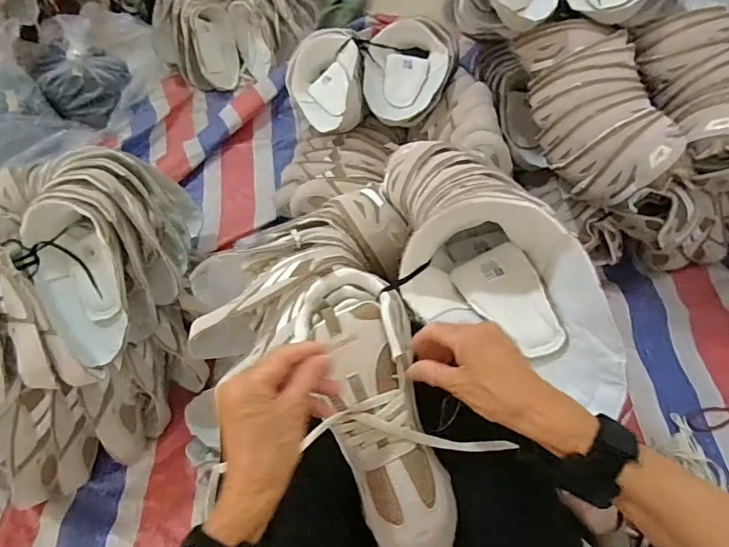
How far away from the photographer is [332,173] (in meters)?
0.881

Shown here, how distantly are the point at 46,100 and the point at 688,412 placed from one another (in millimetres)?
1492

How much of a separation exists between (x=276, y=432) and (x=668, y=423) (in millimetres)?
702

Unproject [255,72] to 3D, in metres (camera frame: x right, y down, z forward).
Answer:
(-0.289, -0.535, 1.235)

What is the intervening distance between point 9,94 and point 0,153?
0.531 feet

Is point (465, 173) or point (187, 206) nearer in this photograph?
point (465, 173)

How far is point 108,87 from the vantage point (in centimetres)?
116.5

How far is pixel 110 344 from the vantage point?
0.671m

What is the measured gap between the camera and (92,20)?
4.475ft

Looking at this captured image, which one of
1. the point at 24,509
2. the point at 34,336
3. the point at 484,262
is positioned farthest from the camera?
the point at 24,509

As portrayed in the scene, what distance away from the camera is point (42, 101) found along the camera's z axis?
43.97 inches

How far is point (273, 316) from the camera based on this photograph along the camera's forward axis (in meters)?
0.588

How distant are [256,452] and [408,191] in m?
0.416

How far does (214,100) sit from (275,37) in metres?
0.232

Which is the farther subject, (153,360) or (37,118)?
(37,118)

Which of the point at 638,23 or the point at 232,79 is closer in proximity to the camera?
the point at 638,23

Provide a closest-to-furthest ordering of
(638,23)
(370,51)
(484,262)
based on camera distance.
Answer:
(484,262) < (638,23) < (370,51)

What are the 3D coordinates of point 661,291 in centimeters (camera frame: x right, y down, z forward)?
(53.5, 3.2, 82.7)

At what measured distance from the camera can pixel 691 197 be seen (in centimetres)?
71.8

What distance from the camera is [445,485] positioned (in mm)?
391

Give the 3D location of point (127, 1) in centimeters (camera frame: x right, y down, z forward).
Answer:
(-73.0, -83.6, 143.2)

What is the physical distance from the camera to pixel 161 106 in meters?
1.175

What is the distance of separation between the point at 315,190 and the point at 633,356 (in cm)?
63.0
